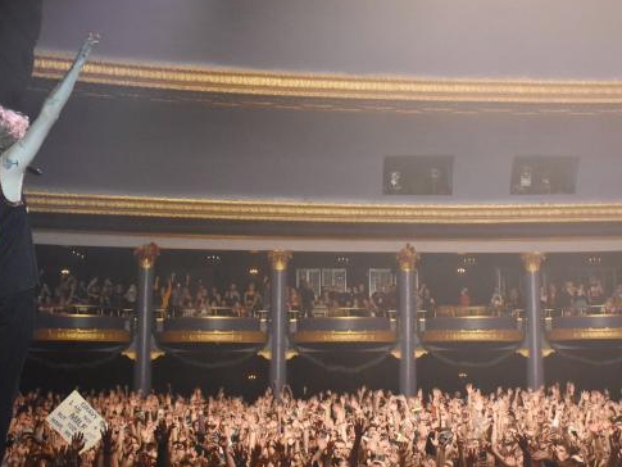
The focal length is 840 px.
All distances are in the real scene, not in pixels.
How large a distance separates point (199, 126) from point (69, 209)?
5.25ft

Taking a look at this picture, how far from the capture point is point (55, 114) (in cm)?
373

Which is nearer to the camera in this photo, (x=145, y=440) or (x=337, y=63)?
(x=145, y=440)

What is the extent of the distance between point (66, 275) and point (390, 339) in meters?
3.47

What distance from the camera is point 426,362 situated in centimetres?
937

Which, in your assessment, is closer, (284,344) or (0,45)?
(0,45)

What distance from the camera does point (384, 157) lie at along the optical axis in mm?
9689

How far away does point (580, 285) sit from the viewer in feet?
31.2

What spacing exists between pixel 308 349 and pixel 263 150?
2.28 m

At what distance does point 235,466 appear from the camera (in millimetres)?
5884

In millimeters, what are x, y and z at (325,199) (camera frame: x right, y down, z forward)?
(169, -390, 9667)

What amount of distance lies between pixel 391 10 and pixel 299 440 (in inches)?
160

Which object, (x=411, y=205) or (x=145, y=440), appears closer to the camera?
(x=145, y=440)

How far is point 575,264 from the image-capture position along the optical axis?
952cm

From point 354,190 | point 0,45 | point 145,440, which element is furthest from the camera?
point 354,190

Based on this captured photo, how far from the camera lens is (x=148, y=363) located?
8709 mm

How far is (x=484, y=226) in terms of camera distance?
31.4 ft

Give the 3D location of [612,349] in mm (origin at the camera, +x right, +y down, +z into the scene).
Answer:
(3408, 1317, 9296)

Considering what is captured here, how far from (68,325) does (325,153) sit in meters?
3.30

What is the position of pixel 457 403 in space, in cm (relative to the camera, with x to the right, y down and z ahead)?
(146, 170, 836)

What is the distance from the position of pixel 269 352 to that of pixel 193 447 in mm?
2898

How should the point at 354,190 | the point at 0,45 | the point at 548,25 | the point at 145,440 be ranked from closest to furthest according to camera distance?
the point at 0,45
the point at 145,440
the point at 548,25
the point at 354,190

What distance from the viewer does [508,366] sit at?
922 cm
